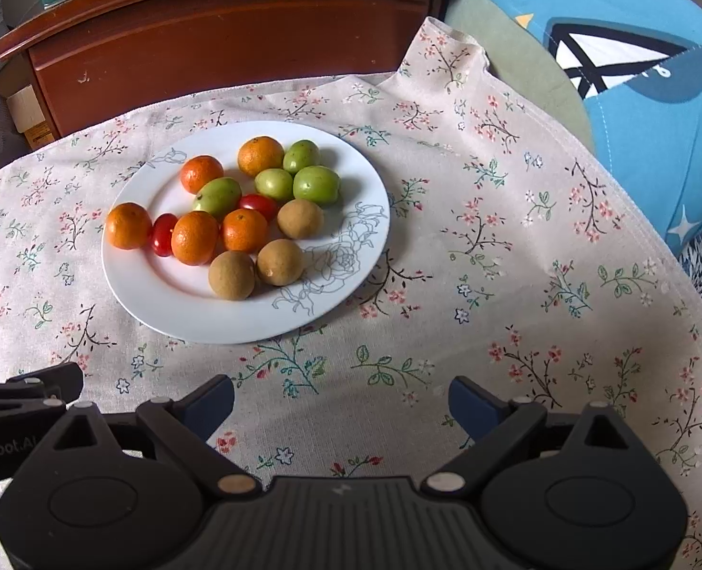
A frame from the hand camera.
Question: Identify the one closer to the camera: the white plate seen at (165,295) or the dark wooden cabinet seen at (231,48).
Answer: The white plate is closest.

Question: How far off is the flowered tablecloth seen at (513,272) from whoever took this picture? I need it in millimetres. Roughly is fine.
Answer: Close to 231 mm.

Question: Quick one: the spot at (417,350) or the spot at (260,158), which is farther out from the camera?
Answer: The spot at (260,158) lies farther out.

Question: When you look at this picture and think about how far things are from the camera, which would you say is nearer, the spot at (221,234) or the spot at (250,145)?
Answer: Looks like the spot at (221,234).

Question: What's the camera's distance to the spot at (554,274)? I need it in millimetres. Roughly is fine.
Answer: 234 mm, roughly.

